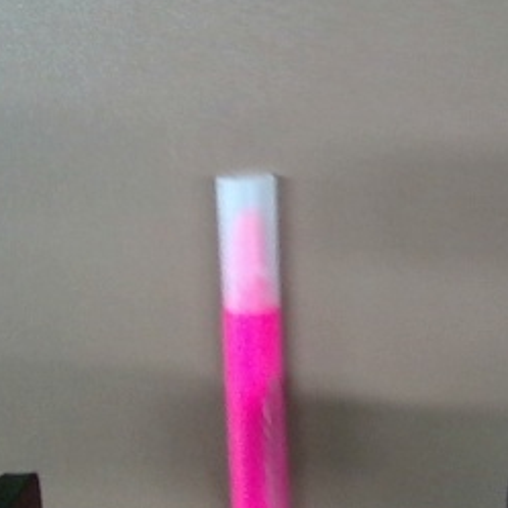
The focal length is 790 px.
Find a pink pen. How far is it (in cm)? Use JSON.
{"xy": [245, 196], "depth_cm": 20.6}
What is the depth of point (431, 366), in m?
0.215
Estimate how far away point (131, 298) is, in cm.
21.9
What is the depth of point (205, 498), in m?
0.227
